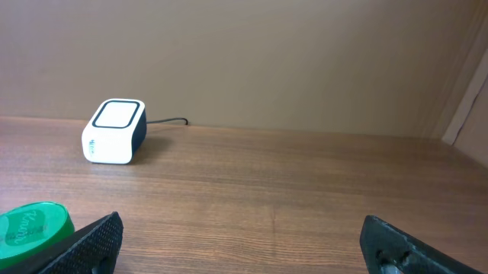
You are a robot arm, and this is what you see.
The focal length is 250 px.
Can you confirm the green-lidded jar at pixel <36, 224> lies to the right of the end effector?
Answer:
no
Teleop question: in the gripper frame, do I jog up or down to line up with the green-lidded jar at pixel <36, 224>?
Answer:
down
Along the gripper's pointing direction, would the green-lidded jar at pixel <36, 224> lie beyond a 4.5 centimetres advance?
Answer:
yes
